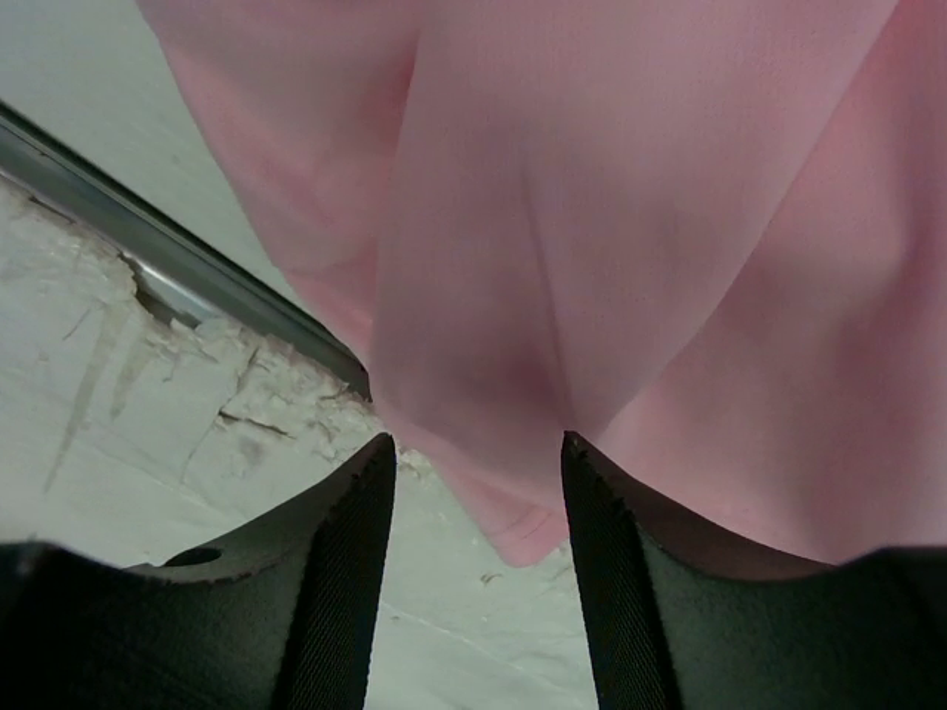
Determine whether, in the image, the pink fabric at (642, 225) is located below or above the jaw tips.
Above.
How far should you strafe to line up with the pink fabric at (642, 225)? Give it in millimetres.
Right 38 mm.
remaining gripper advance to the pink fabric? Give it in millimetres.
28 mm.
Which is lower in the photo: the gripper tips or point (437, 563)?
Point (437, 563).
